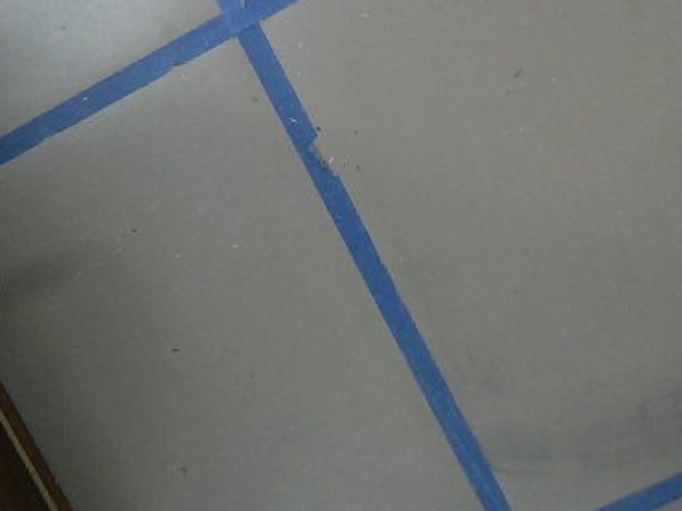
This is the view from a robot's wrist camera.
**How far away from the viewer does pixel [100, 285] sit?
A) 33.9cm B) 18.2cm**
A

**Could you estimate how far pixel [333, 309] is from the camera?
A) 34.1cm B) 65.0cm**
A

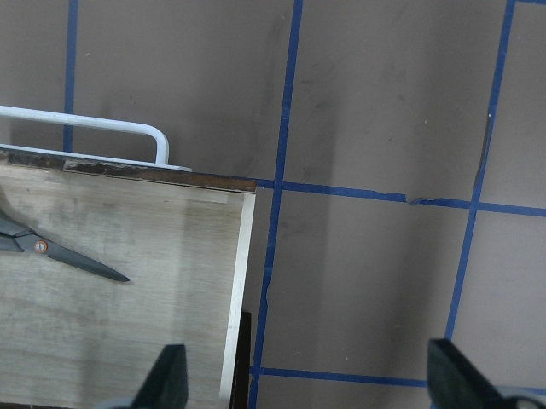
**How far away from the viewer does pixel [169, 199] sit?
A) 70.5cm B) 34.9cm**
B

**Could you estimate how far pixel [486, 311] is from the camera?
A) 28.8cm B) 49.6cm C) 16.7cm D) 85.4cm**
B

